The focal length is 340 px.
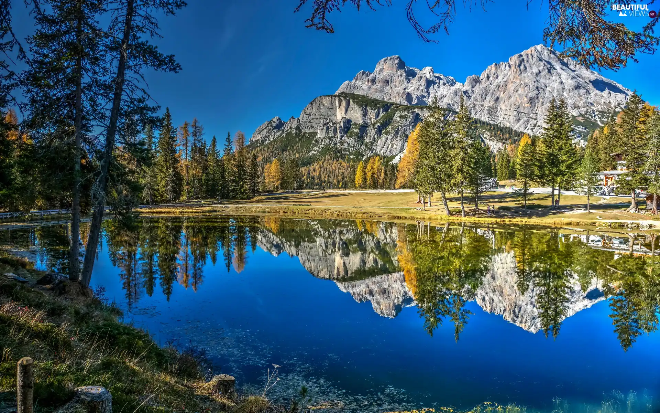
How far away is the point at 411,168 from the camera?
58406 millimetres

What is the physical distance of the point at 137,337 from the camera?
8.98 meters

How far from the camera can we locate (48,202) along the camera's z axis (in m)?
16.0

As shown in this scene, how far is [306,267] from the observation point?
923 inches

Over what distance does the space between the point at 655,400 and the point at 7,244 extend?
36.6m

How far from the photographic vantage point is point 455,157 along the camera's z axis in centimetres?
4459

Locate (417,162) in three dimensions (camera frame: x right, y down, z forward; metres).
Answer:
(14.06, -7.07, 54.41)

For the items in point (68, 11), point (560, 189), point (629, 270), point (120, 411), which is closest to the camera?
point (120, 411)

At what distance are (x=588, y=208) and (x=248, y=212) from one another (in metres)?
52.5

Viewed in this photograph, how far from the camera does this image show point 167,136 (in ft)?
217

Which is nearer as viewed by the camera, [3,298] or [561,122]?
[3,298]

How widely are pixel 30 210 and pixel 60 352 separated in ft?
130

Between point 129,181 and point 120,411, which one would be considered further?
point 129,181

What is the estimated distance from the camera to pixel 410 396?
323 inches

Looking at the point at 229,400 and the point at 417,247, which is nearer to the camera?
the point at 229,400

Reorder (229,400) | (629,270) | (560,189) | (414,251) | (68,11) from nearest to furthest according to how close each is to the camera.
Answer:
(229,400), (68,11), (629,270), (414,251), (560,189)

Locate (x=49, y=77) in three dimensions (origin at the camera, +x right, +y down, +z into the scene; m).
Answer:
(-10.80, -4.95, 13.08)

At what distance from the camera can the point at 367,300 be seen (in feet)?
52.4

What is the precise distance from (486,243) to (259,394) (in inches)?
1044

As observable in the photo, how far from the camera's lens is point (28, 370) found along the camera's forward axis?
275 centimetres

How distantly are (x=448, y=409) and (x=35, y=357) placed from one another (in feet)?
26.2

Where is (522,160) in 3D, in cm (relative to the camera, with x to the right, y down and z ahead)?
(3270, -780, 5778)

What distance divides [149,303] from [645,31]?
1740 centimetres
